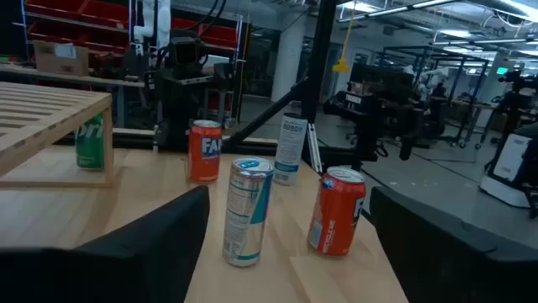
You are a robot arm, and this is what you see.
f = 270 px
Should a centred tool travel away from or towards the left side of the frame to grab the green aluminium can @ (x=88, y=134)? towards
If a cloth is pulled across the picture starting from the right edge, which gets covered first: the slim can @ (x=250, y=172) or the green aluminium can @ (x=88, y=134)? the slim can
